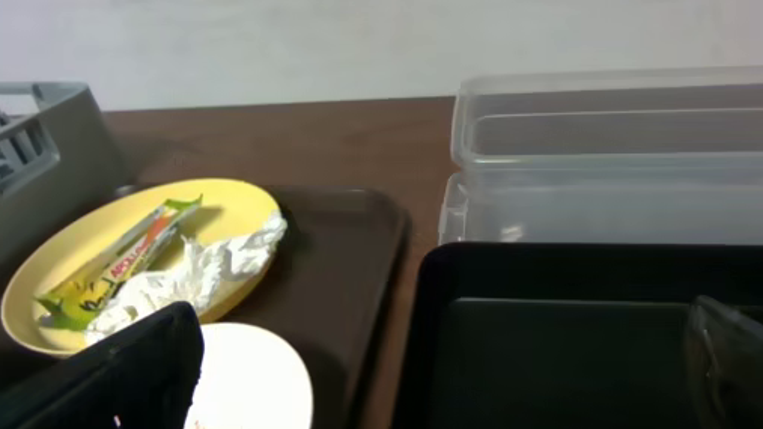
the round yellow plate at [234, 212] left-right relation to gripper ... left
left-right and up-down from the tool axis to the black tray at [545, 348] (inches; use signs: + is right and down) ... [+2.6, +5.7]
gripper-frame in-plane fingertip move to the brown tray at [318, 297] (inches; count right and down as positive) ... [-3.1, +5.9]
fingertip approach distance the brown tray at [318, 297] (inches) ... 7.6
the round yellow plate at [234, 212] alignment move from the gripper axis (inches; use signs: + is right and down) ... [-6.5, +5.2]
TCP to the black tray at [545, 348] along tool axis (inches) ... 5.7
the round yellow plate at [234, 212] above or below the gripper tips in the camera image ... above
